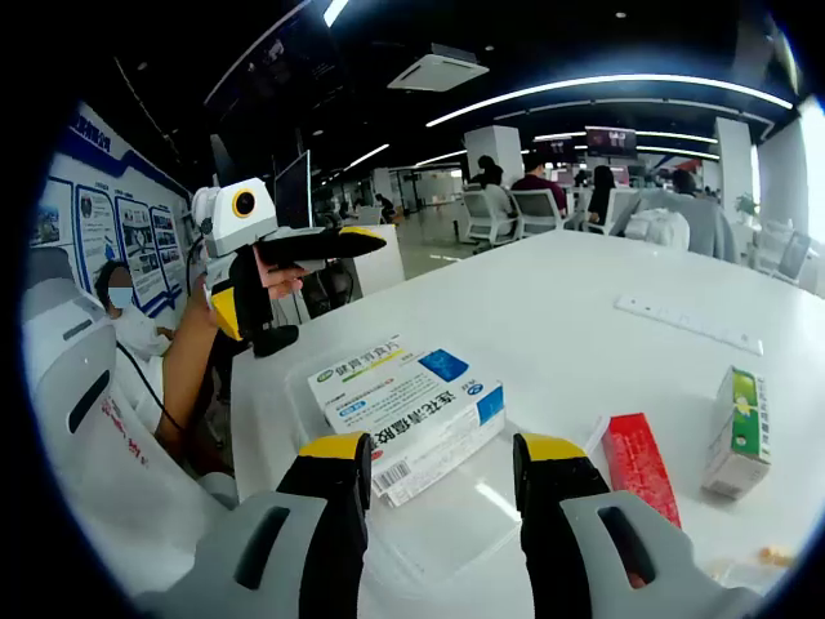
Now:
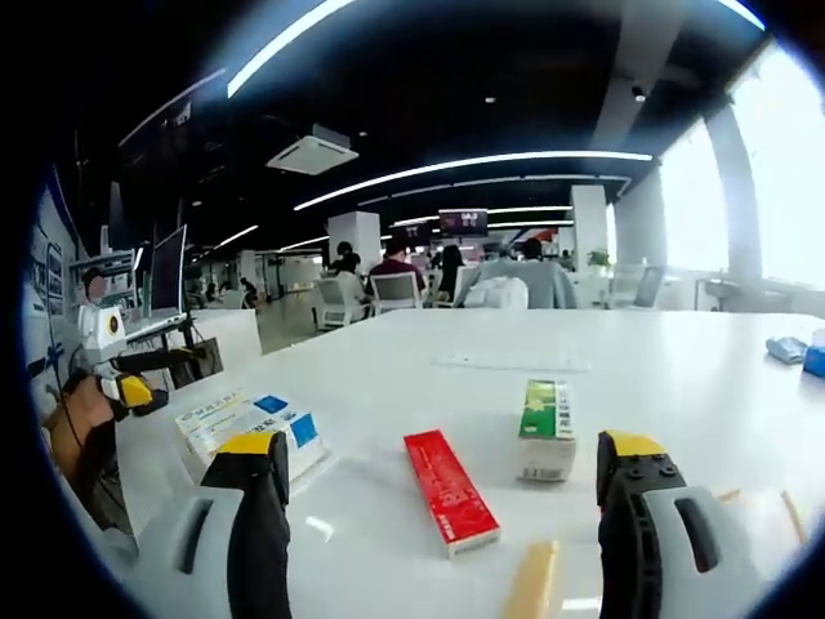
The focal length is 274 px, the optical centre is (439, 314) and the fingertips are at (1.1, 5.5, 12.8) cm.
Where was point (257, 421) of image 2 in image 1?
[428, 393]
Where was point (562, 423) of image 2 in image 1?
[763, 439]
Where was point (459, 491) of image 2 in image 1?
[662, 506]
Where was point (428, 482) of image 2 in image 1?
[633, 490]
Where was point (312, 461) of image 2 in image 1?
[490, 436]
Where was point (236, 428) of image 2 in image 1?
[397, 403]
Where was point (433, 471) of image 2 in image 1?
[639, 475]
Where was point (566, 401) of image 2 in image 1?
[765, 407]
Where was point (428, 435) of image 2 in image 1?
[633, 420]
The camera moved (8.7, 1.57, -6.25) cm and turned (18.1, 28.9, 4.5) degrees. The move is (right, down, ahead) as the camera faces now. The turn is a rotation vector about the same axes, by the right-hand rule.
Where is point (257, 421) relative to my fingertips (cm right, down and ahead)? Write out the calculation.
Same point in image 1: (428, 393)
Lens distortion: too large to triangulate
Depth by eye ≈ 21.0 cm
Right of the camera ≈ -17.9 cm
Down from the camera ≈ 10.5 cm
Offset = (right, down, depth) − fingertips = (-17.9, 10.5, 21.0) − (1.1, 5.5, 12.8) = (-19.0, 5.0, 8.2) cm
Between the fingers? no
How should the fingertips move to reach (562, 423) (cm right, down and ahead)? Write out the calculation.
Same point in image 1: (763, 439)
Lens distortion: too large to triangulate
Depth by eye ≈ 21.1 cm
Right of the camera ≈ 10.9 cm
Down from the camera ≈ 9.7 cm
Offset = (right, down, depth) − fingertips = (10.9, 9.7, 21.1) − (1.1, 5.5, 12.8) = (9.8, 4.2, 8.3) cm
Between the fingers? no
